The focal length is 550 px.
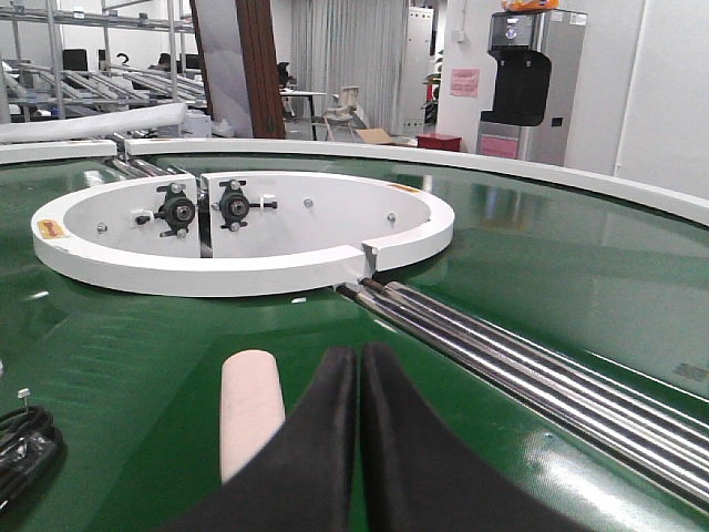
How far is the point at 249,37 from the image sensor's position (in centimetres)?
200.1

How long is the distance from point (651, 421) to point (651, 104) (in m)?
3.52

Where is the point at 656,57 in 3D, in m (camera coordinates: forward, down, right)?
(3.339, -1.150, 1.826)

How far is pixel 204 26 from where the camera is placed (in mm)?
2265

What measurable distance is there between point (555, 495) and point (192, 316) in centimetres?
38.2

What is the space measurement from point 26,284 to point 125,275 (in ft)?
0.42

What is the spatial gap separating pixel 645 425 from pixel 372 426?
421 millimetres

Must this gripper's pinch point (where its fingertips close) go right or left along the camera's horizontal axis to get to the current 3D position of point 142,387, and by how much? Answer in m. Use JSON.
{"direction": "left", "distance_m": 0.174}

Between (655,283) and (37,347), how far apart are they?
738mm

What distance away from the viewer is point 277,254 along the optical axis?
1186mm

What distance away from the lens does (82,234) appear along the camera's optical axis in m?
0.83

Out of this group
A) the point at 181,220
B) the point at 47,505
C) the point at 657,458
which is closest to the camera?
the point at 47,505

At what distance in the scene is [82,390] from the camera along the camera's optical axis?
0.45m

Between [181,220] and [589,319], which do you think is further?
[181,220]

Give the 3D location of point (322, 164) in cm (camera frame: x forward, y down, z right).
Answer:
(160.1, -24.2, -9.2)

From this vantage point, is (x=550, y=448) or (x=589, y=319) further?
(x=589, y=319)

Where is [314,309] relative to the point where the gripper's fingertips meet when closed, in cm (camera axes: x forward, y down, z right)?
(48.7, 4.0, -4.5)

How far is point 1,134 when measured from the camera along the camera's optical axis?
177.1 cm

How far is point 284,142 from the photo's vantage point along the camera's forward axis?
1.78 metres

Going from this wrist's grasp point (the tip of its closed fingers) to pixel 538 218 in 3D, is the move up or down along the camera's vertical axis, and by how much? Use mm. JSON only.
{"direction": "up", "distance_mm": 85}

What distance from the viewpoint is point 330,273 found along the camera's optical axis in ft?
2.15

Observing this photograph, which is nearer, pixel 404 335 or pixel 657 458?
pixel 657 458

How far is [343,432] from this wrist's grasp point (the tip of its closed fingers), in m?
0.04

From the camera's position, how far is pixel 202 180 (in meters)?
1.09

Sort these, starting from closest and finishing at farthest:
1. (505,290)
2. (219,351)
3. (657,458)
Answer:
(657,458), (219,351), (505,290)

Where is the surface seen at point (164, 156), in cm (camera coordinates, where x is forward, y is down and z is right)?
(155.9, -25.6, -53.9)

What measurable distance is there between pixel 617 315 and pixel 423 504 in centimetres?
64.7
